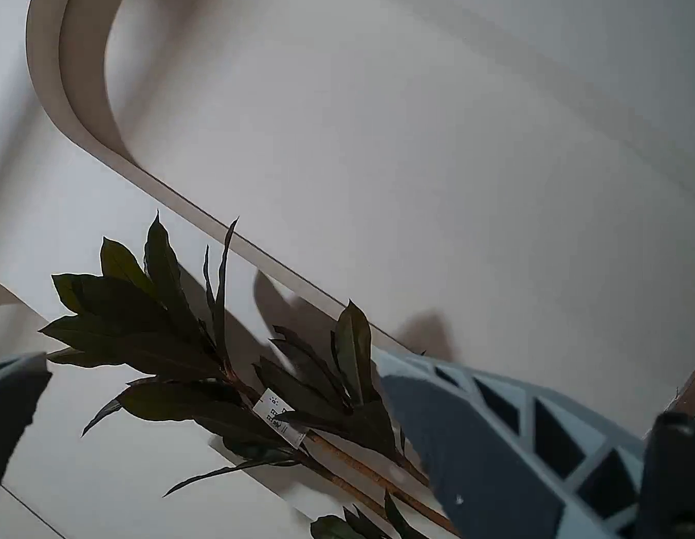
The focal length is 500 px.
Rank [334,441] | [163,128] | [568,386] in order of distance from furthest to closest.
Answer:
[568,386], [163,128], [334,441]

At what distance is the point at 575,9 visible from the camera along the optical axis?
1.17 metres

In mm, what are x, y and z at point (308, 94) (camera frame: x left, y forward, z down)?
(94, 1379, -488)

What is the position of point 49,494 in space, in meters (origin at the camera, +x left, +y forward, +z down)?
(1.011, 1.576, 0.822)

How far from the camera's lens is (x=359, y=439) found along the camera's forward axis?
114.9 cm

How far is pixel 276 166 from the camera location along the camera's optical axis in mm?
1414

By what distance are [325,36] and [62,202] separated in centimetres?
87.6

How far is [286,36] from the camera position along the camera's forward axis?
1.35 meters

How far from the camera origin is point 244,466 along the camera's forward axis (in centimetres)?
111.4

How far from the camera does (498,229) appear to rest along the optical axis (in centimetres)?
143.2

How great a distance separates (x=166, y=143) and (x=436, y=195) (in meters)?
0.79

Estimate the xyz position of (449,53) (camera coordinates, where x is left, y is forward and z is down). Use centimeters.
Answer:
(-28.8, 135.6, -57.3)

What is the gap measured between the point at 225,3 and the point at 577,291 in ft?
4.18

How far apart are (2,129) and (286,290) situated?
0.94 m

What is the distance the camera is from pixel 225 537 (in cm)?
156.4

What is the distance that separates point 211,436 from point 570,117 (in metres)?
1.34

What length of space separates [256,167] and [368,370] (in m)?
0.64

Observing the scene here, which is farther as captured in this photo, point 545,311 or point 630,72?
point 545,311

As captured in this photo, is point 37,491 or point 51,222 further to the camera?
point 37,491

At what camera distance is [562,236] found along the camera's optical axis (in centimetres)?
143.2

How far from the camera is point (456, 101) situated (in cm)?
137.7

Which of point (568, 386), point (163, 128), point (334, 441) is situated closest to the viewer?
point (334, 441)
